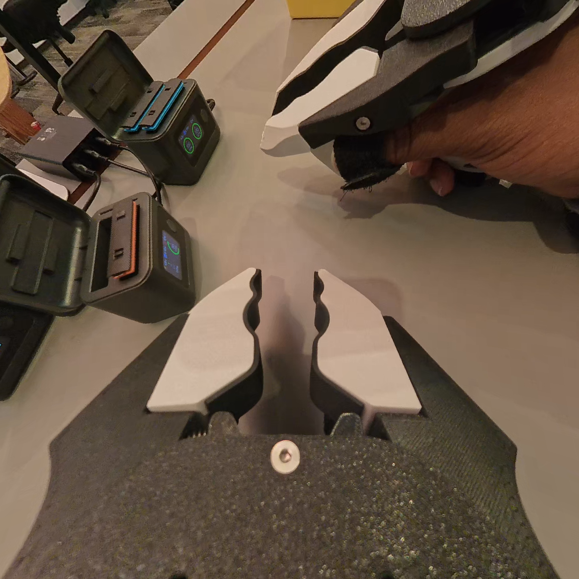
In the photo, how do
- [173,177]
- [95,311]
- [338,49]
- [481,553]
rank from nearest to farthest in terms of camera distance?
[481,553] < [338,49] < [95,311] < [173,177]

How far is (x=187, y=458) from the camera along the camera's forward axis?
49mm

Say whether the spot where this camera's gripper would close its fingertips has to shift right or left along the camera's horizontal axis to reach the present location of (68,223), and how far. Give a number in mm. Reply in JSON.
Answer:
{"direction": "left", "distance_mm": 147}

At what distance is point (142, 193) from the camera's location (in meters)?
0.164

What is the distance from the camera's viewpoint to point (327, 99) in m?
0.111

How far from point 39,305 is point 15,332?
91 millimetres

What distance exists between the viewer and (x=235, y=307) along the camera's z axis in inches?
3.79

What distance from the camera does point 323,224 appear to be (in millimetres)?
180

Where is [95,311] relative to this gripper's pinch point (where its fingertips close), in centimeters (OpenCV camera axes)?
(-15.8, 2.8, 5.6)

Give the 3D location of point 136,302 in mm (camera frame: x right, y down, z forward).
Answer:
(-93, 8, 147)

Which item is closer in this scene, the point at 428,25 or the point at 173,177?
the point at 428,25

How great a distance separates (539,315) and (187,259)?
8.53 inches

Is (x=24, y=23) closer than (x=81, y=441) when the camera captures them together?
No

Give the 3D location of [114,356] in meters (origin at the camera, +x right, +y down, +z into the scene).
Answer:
(-0.128, 0.049, 0.178)

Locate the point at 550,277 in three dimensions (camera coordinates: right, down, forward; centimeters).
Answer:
(14.1, -0.7, 13.1)

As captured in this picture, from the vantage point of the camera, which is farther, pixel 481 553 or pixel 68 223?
pixel 68 223

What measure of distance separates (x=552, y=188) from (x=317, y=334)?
13.3cm

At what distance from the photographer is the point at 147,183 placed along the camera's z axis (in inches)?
9.87

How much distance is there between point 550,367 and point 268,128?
196mm

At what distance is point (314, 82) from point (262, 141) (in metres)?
0.044

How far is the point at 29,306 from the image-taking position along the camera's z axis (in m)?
0.130

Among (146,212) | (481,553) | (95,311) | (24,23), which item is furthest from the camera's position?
(24,23)

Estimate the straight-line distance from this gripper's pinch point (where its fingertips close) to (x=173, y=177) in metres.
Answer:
0.164

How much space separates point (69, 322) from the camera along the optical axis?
20.1cm

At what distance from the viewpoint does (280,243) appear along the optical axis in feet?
0.601

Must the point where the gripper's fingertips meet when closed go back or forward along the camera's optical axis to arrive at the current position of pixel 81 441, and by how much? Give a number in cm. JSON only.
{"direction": "back", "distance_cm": 8.9}
